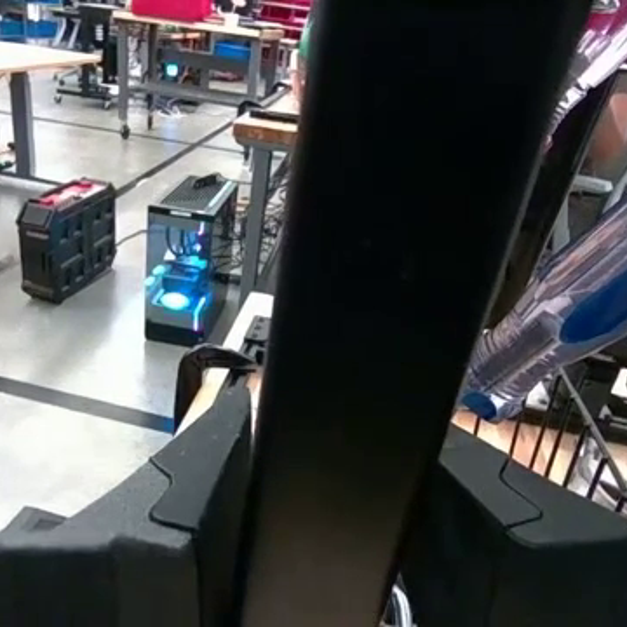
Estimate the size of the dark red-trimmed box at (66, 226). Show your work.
Actual size ≈ 43.7 cm
Edge pixels: (66, 183), (66, 296)
Size in pixels = 296 - 183 = 113 px
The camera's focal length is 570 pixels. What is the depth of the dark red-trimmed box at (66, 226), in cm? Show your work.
Distance = focal length * actual size / size in pixels = 570 * 43.7 / 113 = 220.4 cm
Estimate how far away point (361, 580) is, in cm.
8.2
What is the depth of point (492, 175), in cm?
5.7
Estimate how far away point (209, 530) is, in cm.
6.3
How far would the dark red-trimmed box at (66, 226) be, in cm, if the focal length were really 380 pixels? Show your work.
Distance = focal length * actual size / size in pixels = 380 * 43.7 / 113 = 147.0 cm
